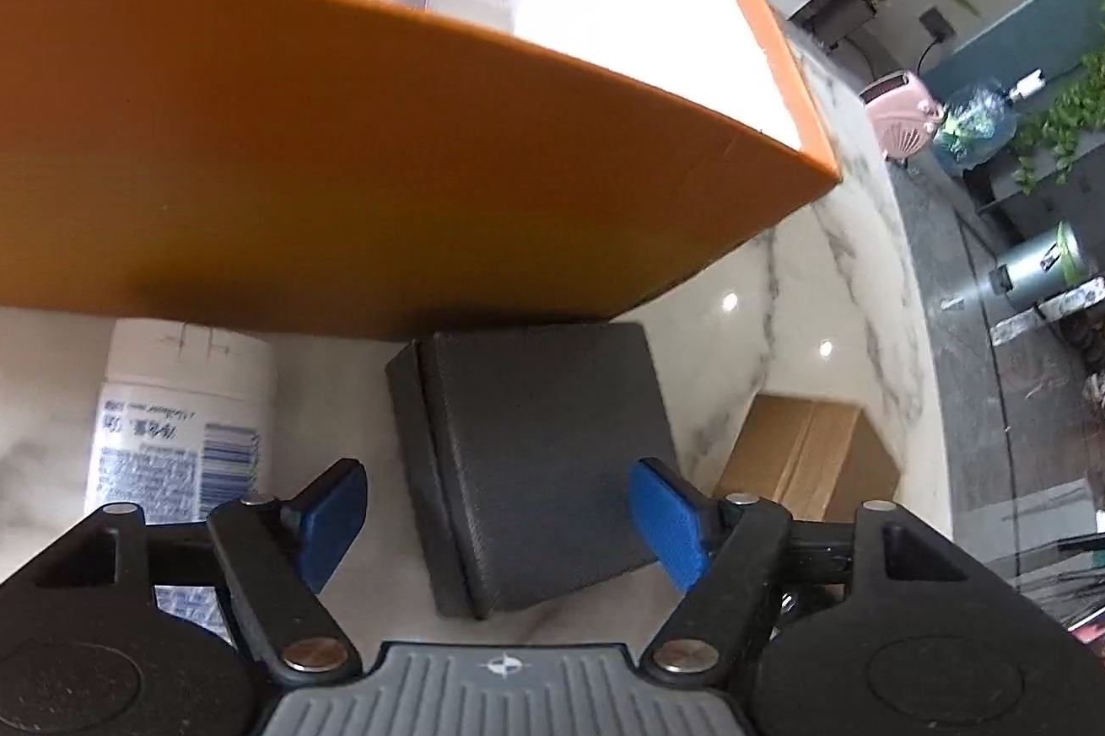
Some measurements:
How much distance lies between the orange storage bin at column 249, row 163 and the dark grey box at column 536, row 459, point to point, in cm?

9.2 centimetres

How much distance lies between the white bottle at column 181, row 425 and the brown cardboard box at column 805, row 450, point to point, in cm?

16.2 centimetres

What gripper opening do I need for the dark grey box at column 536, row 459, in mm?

71 millimetres

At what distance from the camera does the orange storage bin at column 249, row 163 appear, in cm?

8.6 centimetres

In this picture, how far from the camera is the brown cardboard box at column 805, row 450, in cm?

16.6 centimetres

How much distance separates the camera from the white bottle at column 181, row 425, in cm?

10.9 centimetres

